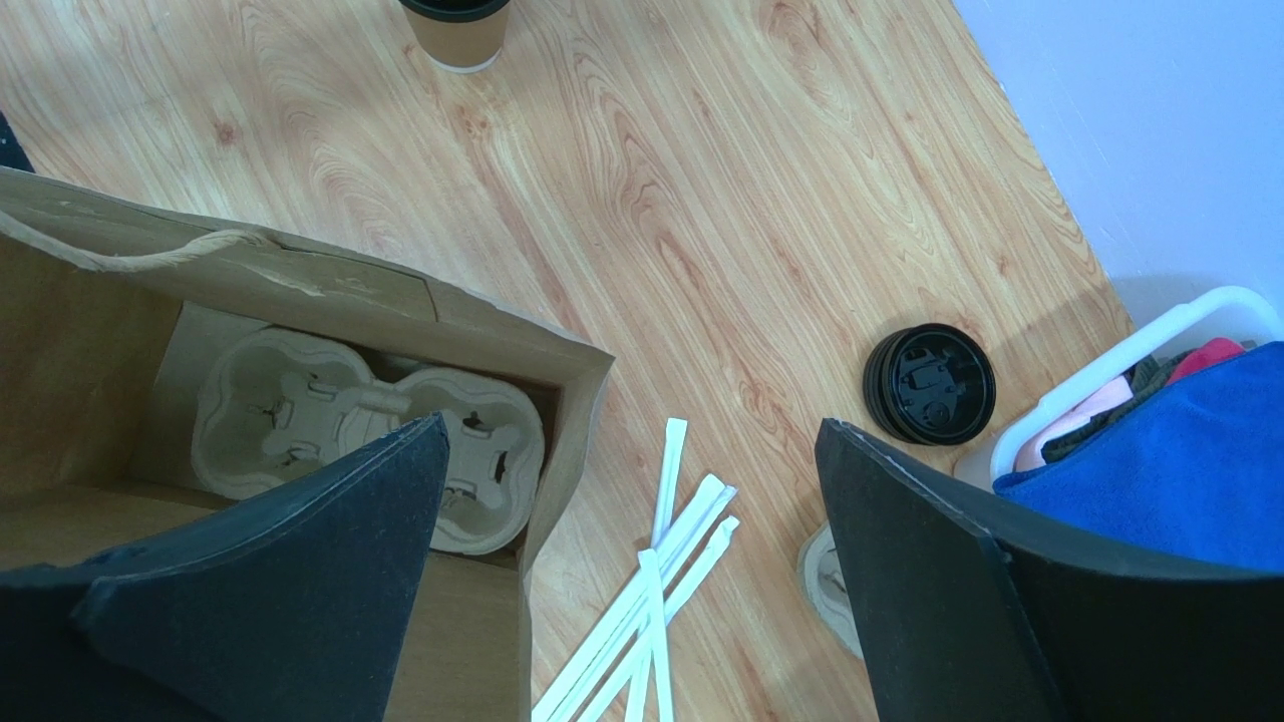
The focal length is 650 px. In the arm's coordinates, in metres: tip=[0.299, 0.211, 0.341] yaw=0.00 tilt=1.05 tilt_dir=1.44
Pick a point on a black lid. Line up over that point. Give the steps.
Black lid: pixel (929, 372)
Where the gripper would land: (543, 448)
Error right in the picture: about 0.288 m
Error up in the picture: about 0.056 m
Picture right, in the arm's axes = (cos(yaw), sin(yaw)) = (cos(0.00), sin(0.00)) = (1.000, 0.000)
Picture up, in the arm's axes = (-sin(yaw), cos(yaw)) = (0.000, 1.000)
Move = error right * picture right + error up * picture up = 0.288 * (1.000, 0.000) + 0.056 * (0.000, 1.000) = (0.288, 0.056) m
Target = tip + move = (0.299, 0.211) + (0.288, 0.056) = (0.587, 0.267) m
Length of the move = sqrt(0.288^2 + 0.056^2) = 0.293 m
Lined up before moving (within 0.02 m)? 0.293 >= 0.02, so no
